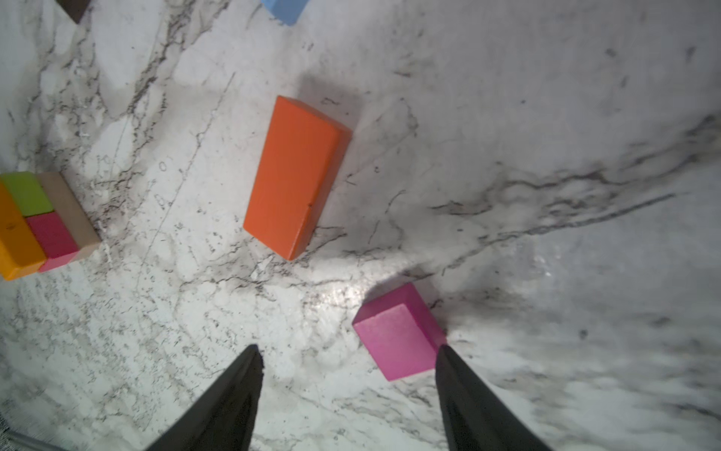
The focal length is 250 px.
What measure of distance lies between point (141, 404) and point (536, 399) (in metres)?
0.327

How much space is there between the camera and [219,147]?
132mm

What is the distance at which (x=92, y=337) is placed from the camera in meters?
0.245

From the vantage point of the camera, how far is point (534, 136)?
84 mm

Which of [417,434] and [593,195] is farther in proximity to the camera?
[417,434]

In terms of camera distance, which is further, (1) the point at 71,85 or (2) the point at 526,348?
(1) the point at 71,85

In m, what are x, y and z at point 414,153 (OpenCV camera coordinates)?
(0.025, -0.023, 0.099)

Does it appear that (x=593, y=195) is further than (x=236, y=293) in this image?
No

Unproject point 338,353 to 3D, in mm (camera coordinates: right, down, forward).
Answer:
(-6, 70, 139)

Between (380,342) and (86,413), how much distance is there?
42.4cm

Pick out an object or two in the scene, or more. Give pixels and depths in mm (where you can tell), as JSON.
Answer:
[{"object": "pink cube", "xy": [53, 234], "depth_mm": 173}, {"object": "green cube", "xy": [25, 192]}, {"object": "tan brick", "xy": [68, 211], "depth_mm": 185}]

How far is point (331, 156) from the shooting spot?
0.313ft

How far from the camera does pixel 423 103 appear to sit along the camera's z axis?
9.3cm

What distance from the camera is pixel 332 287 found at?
0.423 ft

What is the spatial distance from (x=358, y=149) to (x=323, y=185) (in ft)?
0.068

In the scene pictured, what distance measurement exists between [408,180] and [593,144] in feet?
0.193

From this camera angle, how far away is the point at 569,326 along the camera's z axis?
9.5cm

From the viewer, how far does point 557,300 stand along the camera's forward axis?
9.4 centimetres
